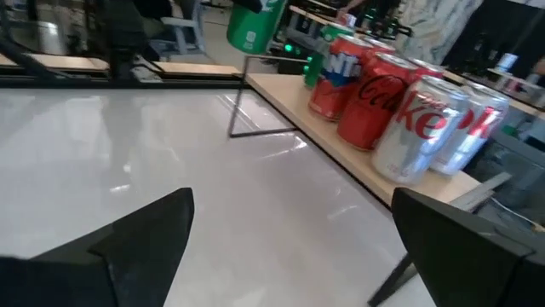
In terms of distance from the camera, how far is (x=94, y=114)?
1.775ft

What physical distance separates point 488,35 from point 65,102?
142.39 inches

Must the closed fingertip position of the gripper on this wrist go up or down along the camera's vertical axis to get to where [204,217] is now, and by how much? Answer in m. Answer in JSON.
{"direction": "down", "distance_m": 0.078}

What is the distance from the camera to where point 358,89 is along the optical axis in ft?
1.197

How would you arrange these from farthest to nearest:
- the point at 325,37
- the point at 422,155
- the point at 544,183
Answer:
the point at 544,183 → the point at 325,37 → the point at 422,155

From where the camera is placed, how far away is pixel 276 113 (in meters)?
0.770

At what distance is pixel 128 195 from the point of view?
0.403 m

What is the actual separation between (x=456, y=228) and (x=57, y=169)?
495 millimetres

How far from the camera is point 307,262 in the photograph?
1.287 ft

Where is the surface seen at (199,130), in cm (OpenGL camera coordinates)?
(-15.4, 4.7, -59.8)

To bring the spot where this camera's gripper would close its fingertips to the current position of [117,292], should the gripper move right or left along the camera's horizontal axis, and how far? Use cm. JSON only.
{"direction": "left", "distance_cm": 4.5}

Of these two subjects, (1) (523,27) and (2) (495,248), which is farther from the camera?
(1) (523,27)

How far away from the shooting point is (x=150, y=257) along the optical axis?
7.4cm

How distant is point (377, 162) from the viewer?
13.71 inches

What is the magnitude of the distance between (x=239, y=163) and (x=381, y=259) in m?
0.298

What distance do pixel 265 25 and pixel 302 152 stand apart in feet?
1.066

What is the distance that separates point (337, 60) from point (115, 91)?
0.516 meters

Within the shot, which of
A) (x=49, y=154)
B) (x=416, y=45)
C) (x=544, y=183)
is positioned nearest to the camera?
(x=49, y=154)

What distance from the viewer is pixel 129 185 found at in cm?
41.9

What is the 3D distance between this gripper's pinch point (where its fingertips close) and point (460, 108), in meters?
0.268

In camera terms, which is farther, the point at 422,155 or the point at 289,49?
the point at 289,49

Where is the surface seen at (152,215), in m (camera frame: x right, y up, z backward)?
(-0.033, -0.018, -0.077)

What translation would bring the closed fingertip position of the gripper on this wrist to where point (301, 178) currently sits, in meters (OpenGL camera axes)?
(0.049, -0.035, -0.443)

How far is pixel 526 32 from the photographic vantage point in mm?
2542

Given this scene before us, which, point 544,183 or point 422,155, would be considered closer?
point 422,155

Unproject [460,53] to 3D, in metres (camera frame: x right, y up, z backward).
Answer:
(2.074, 1.077, -3.004)

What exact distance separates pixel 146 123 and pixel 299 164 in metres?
0.329
